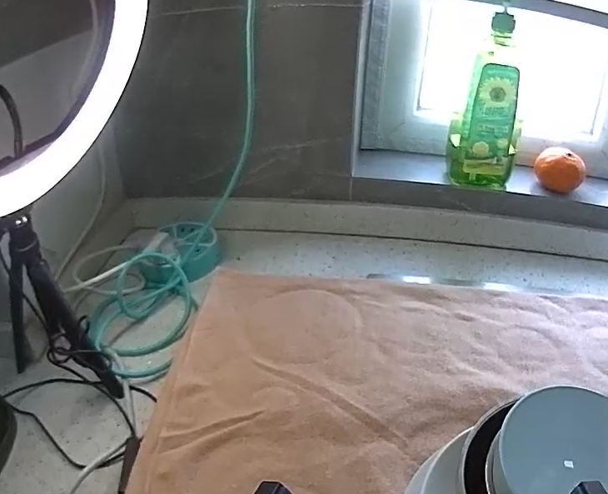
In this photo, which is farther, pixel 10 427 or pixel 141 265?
pixel 141 265

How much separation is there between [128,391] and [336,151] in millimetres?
405

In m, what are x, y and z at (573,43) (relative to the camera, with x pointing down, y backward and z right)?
(-0.338, -0.676, 0.387)

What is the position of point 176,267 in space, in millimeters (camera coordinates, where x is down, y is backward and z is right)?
(20, -623, -159)

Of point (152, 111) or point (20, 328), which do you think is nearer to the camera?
point (20, 328)

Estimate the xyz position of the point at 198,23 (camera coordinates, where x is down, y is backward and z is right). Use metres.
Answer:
(-0.298, -0.632, -0.152)

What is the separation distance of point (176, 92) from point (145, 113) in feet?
0.20

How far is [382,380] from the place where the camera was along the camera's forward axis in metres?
0.45

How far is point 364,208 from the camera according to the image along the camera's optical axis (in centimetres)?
72.0

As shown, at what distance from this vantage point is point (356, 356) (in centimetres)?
47.7

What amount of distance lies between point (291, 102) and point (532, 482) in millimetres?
565

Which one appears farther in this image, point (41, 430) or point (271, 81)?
point (271, 81)

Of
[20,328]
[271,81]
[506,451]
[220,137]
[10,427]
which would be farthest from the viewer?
[220,137]

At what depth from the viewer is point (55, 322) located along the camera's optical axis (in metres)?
0.46

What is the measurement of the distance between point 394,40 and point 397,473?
603mm

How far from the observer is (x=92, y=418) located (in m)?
0.47

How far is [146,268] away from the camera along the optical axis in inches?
25.85

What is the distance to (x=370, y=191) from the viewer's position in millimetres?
718

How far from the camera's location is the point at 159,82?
685 mm

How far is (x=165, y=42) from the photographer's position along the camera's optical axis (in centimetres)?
65.1

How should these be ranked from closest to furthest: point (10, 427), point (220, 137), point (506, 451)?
1. point (506, 451)
2. point (10, 427)
3. point (220, 137)

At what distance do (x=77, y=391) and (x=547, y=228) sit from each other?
0.65 meters

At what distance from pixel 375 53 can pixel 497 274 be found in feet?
1.21
